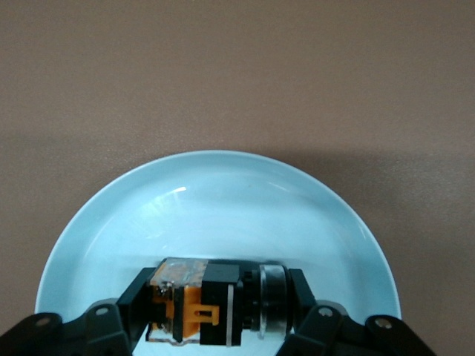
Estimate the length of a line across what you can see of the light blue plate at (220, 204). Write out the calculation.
Real size ≈ 15.5 cm
Edge pixels: (61, 235), (374, 237)
Size in pixels = sqrt((374 - 61)^2 + (237 - 235)^2) = 313 px
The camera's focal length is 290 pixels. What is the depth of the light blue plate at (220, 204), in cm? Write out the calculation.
Depth = focal length * real size / size in pixels = 290 * 15.5 / 313 = 14.4 cm
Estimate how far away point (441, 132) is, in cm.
15.8
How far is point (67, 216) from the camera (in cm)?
16.2
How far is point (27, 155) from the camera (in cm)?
16.1
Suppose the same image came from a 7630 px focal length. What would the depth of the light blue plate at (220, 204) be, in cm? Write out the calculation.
Depth = focal length * real size / size in pixels = 7630 * 15.5 / 313 = 377.8 cm
